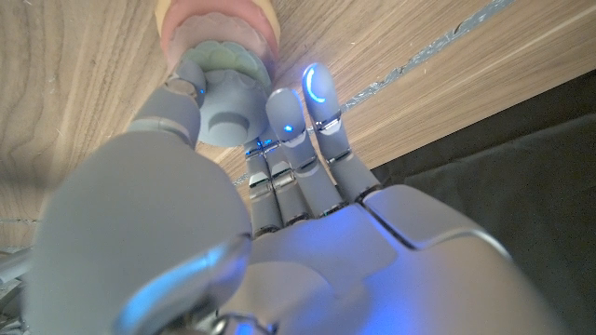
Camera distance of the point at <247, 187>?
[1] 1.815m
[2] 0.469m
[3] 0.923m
2
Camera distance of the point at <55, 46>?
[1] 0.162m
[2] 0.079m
1
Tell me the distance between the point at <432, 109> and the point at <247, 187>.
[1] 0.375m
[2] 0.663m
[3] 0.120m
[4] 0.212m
1
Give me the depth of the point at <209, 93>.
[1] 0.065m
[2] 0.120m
2
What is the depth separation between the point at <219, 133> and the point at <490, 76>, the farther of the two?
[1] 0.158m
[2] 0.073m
1
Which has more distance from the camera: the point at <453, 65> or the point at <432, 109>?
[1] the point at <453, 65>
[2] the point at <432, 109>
2
